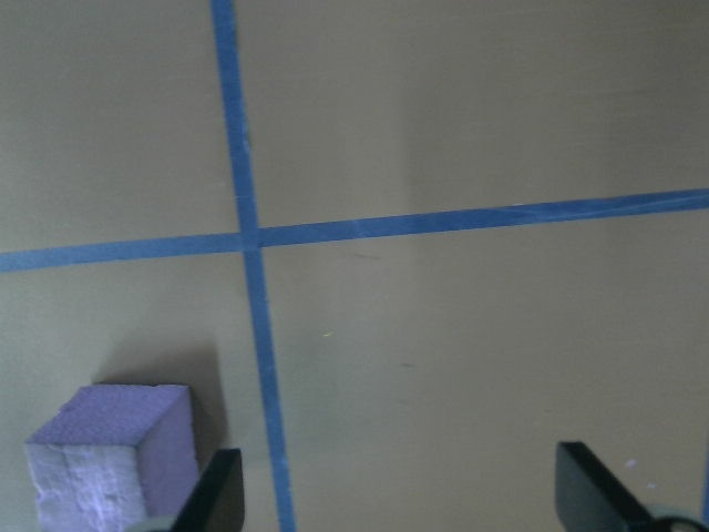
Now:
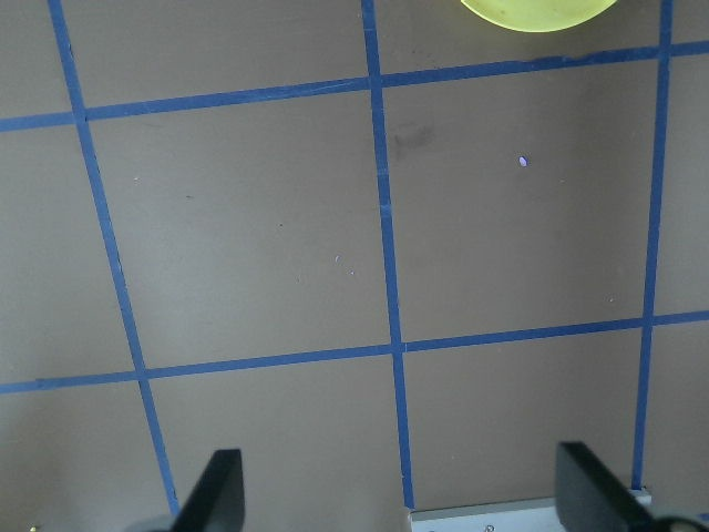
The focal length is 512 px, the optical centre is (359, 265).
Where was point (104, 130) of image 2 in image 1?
[286, 261]
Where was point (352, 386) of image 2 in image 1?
out of view
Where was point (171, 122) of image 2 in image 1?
[395, 252]
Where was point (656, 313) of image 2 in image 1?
out of view
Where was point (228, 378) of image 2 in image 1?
out of view
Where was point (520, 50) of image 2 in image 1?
out of view
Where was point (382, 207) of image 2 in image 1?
out of view
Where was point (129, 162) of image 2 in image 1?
[319, 311]
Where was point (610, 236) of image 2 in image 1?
out of view
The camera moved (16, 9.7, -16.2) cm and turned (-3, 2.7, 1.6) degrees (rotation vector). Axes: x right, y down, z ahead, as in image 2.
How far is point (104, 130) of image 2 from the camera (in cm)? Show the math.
Same point in image 1: (286, 261)
Lens distortion: small
With the camera's turn undone = (286, 261) rotated by (3, -2.7, -1.6) degrees = (261, 236)
Shift in x = 261 - 104 = 157 px
Pixels from centre = 261 - 359 = -98 px
Depth = (focal length * move right - pixels from centre * move ahead) / shift = (512 * 16 - (-98) * (-16.2)) / 157 = (8192 - 1587.6) / 157 = 6604.4 / 157 = 42.1 cm
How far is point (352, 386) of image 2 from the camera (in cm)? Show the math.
Same point in image 1: out of view, so can't triangulate
Depth by eye ≈ 49.6 cm
